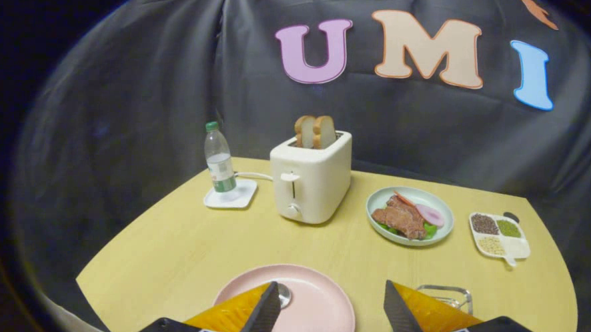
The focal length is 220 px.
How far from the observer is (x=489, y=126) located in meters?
0.48

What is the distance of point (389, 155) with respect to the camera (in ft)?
2.33

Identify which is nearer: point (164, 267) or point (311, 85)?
point (164, 267)

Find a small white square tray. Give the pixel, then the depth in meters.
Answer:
[232,197], 0.569 meters

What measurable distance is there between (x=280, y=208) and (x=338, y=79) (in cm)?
52.5

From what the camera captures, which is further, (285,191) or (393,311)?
(285,191)

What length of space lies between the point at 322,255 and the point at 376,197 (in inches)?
8.54

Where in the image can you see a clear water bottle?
(219, 165)

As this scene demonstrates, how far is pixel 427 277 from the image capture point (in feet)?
0.90

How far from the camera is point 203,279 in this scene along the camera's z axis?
32.7 centimetres

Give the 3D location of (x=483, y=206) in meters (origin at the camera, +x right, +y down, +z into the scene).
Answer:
(0.509, 0.106, 0.427)

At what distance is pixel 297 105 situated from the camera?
0.80 metres

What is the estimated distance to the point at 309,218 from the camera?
1.437ft

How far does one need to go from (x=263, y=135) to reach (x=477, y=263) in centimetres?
88.9

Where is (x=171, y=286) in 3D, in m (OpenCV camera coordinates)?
(-0.256, 0.240, 0.308)

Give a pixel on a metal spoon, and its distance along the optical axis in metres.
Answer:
(285, 294), 0.274 metres

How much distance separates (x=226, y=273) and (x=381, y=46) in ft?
2.64

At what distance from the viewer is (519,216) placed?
34.6 cm

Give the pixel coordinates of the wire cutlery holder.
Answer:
(447, 296)

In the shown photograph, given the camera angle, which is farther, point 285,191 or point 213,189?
point 213,189

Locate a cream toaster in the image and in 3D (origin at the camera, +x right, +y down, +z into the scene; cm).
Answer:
(310, 179), at (2.7, 2.7, 40.1)

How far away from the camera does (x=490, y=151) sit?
1.639 ft

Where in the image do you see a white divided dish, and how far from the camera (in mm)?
[521,249], 235 mm
